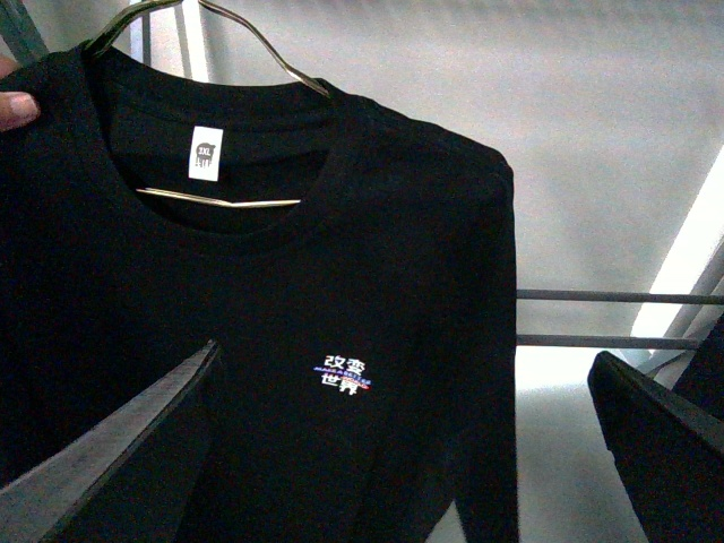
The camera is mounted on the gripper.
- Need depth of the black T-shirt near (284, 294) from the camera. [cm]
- 29.2 cm
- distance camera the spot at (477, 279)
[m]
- 0.306 m
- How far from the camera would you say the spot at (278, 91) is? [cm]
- 27.3 cm
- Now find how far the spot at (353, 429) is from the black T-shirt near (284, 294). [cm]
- 12.3 cm
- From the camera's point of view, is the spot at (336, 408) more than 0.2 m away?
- yes
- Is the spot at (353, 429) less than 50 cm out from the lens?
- yes
